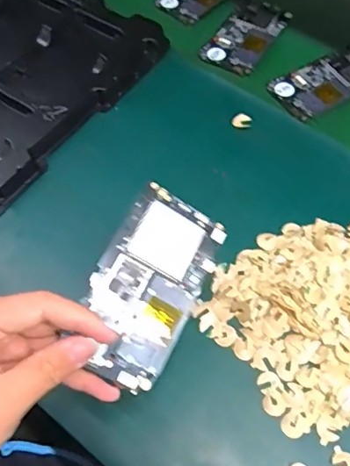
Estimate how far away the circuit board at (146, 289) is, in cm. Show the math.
Edges: (186, 205), (99, 377)
Physical span ≈ 12.7 cm
Span in the image = √((186 - 99)² + (377 - 205)²) = 193 px
Focal length ≈ 490 px
Distance = focal length · physical span / span in the image = 490 · 12.7 / 193 = 32.2 cm
